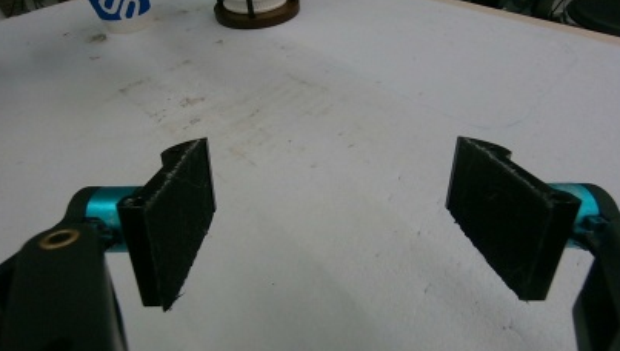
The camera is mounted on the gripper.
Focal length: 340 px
Depth of point (525, 8) from the viewer? Answer: About 55.1 inches
Who's farther from the camera here, point (333, 20) or point (74, 127)? Answer: Point (333, 20)
distance from camera to point (462, 96)? Answer: About 10.7 inches
From the camera's viewpoint, is point (274, 293) closer in than point (248, 197)? Yes or no? Answer: Yes
Where along the depth axis is point (530, 88), counting from the camera? Answer: About 10.8 inches
Say how far point (530, 88) is from point (525, 8). Answer: About 57.9 inches
